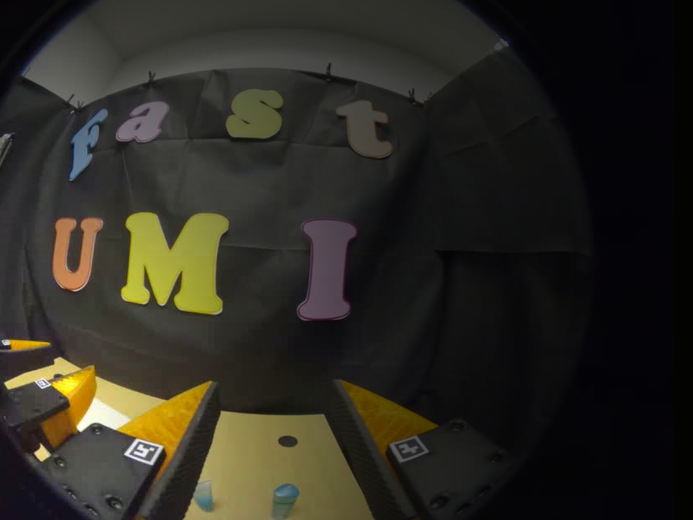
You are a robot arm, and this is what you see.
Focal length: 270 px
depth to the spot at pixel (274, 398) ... 68.4 cm.
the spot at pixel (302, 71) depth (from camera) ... 80.1 cm.
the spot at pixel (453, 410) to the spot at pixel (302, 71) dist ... 156.3 cm.
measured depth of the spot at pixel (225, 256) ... 65.7 cm.
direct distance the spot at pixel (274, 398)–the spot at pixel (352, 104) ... 120.0 cm.
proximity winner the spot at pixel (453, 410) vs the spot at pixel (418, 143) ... The spot at pixel (453, 410).
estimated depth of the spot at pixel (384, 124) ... 88.1 cm.
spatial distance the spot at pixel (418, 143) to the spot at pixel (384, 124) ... 15.4 cm.
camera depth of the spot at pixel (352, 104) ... 84.6 cm.
